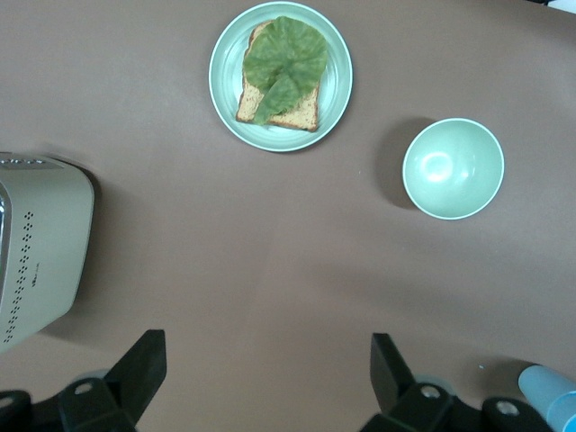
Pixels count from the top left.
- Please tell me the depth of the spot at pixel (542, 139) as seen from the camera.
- The depth is 0.506 m.
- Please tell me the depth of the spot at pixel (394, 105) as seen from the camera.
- The depth is 0.505 m.
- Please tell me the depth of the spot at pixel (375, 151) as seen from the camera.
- The depth is 0.516 m.
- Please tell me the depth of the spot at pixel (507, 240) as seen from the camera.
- The depth is 0.532 m.
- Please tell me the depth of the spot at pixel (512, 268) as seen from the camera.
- The depth is 0.538 m.
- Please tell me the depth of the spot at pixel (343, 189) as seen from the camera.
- The depth is 0.526 m.
